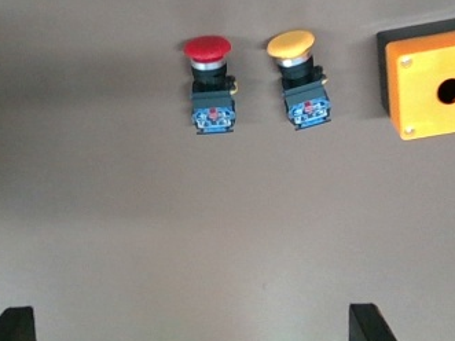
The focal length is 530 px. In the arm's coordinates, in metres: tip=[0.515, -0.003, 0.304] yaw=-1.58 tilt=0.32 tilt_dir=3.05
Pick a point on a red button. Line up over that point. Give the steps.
Red button: at (206, 48)
Going straight down, the gripper lands at: (219, 41)
Offset right in the picture ≈ -0.010 m
Offset up in the picture ≈ -0.004 m
Picture right, in the arm's axes = (cos(yaw), sin(yaw)) = (cos(-1.58), sin(-1.58)) = (-0.009, -1.000)
Picture up, in the arm's axes = (-sin(yaw), cos(yaw)) = (1.000, -0.009)
Move = offset right · picture right + offset up · picture up = -0.010 · (-0.009, -1.000) + (-0.004) · (1.000, -0.009) = (-0.004, 0.010) m
New position = tip + move = (0.515, -0.003) + (-0.004, 0.010) = (0.511, 0.007) m
Length of the move = √((-0.004)² + 0.010²) = 0.011 m
Lined up already (within 0.02 m)? 0.011 < 0.02, so yes
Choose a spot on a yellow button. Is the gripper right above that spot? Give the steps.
Yellow button: at (289, 43)
Going straight down, the gripper lands at: (219, 41)
Offset right in the picture ≈ 0.055 m
Offset up in the picture ≈ 0.001 m
Picture right, in the arm's axes = (cos(yaw), sin(yaw)) = (cos(-1.58), sin(-1.58)) = (-0.009, -1.000)
Picture up, in the arm's axes = (-sin(yaw), cos(yaw)) = (1.000, -0.009)
Move = offset right · picture right + offset up · picture up = 0.055 · (-0.009, -1.000) + 0.001 · (1.000, -0.009) = (0.001, -0.055) m
New position = tip + move = (0.515, -0.003) + (0.001, -0.055) = (0.516, -0.058) m
Length of the move = √(0.001² + (-0.055)²) = 0.055 m
Lined up (within 0.02 m)? 0.055 ≥ 0.02, so no
